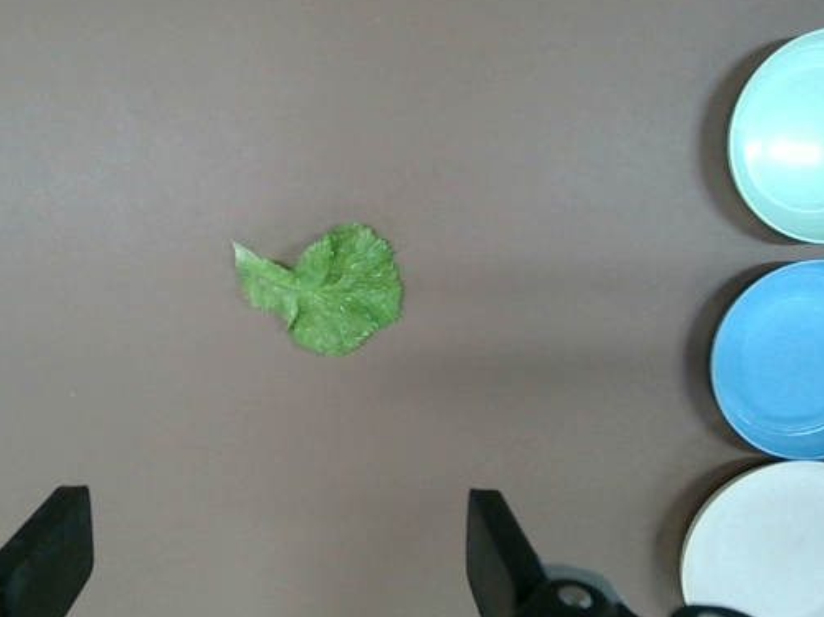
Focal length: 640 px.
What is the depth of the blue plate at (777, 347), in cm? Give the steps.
Real size ≈ 18.2 cm
Edges: (775, 270), (775, 454)
Apparent size = 454 - 270 = 184 px
Depth = focal length · real size / apparent size = 640 · 18.2 / 184 = 63.3 cm
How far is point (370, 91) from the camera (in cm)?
60.3
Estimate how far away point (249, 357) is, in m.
0.63
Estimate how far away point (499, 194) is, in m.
0.61
